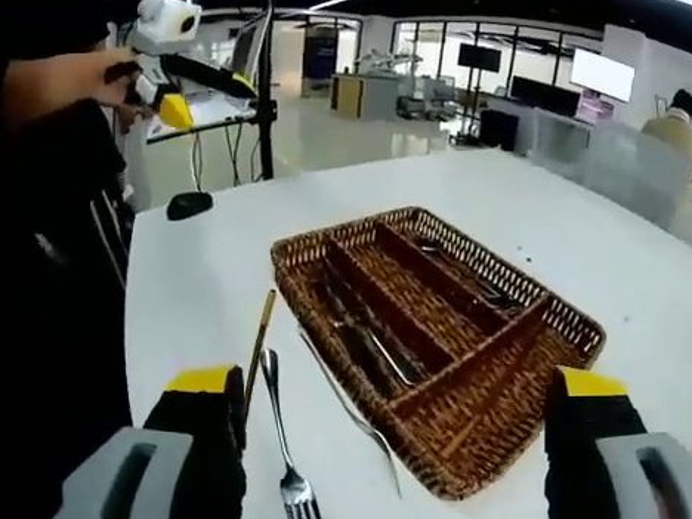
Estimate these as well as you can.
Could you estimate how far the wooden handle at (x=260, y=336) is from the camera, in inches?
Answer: 13.3 inches
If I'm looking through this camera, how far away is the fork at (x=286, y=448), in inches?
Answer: 9.1 inches
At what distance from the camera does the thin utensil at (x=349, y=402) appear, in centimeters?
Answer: 27.2 centimeters
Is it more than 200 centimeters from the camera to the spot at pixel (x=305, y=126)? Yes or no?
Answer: yes
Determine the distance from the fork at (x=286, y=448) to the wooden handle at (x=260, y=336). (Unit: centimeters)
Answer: 13.7 centimeters
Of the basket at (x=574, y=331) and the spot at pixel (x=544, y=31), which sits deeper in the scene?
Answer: the spot at pixel (x=544, y=31)
